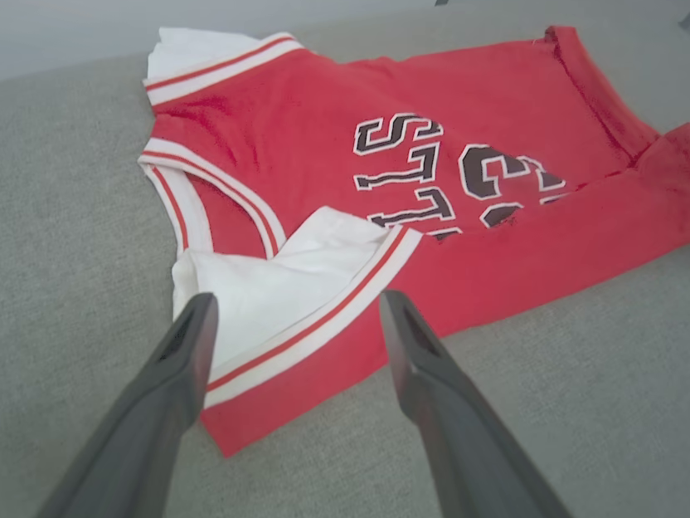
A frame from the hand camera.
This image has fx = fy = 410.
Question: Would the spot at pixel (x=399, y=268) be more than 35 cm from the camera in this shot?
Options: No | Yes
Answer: No

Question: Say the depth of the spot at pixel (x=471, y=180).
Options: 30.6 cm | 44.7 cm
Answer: 30.6 cm

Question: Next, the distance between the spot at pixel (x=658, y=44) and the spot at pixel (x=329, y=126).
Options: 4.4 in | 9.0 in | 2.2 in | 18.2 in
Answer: 18.2 in

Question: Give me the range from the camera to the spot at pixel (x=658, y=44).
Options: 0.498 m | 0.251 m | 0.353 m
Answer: 0.498 m

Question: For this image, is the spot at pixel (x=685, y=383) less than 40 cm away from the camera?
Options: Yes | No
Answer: Yes

